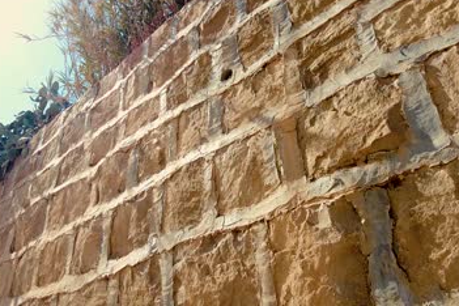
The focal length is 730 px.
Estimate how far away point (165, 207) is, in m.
2.672
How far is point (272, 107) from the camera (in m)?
2.389
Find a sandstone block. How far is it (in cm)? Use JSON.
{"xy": [353, 127], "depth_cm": 209.2}
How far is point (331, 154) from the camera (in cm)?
212.5
